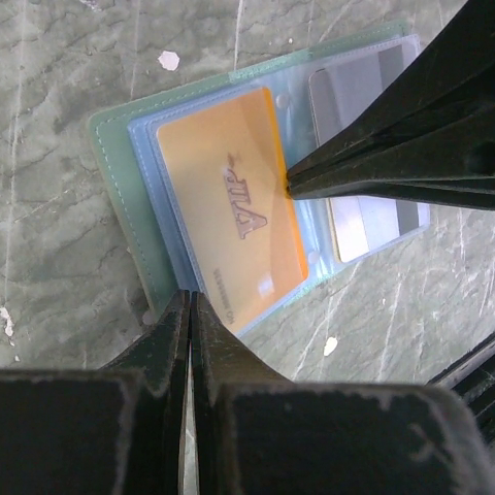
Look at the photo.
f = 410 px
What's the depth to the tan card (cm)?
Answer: The depth of the tan card is 14.9 centimeters.
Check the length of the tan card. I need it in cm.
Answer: Taking its longest dimension, the tan card measures about 8.4 centimeters.
